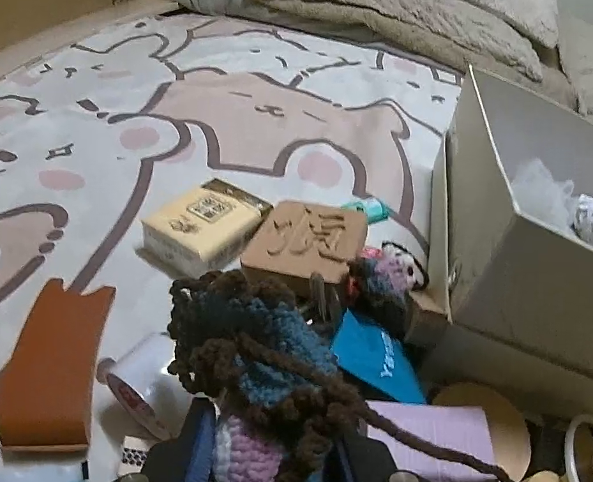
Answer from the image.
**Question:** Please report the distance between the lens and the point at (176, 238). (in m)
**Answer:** 0.224 metres

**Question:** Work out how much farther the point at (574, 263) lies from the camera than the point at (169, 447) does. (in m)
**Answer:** 0.053 metres

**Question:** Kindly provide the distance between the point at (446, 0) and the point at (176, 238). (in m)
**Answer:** 0.896 metres

